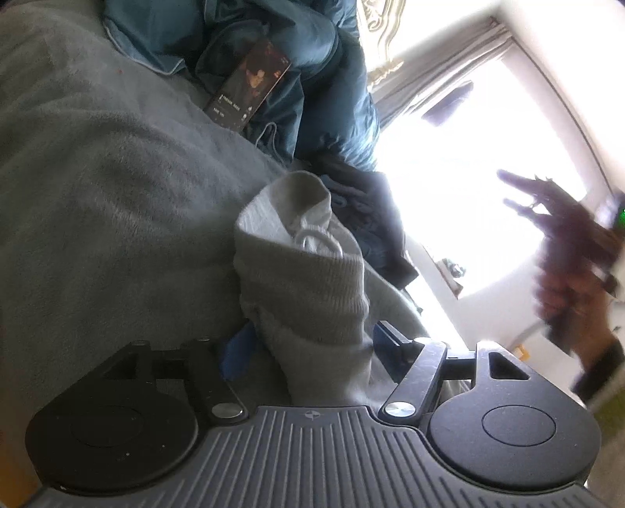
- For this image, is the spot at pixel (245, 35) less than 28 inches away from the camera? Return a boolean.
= True
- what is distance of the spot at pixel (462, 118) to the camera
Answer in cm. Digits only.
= 223.2
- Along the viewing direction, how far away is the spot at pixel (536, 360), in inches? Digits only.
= 80.5
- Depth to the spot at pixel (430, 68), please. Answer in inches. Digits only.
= 72.6
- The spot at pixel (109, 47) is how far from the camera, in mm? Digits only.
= 185
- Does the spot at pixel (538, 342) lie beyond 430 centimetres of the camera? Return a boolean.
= False
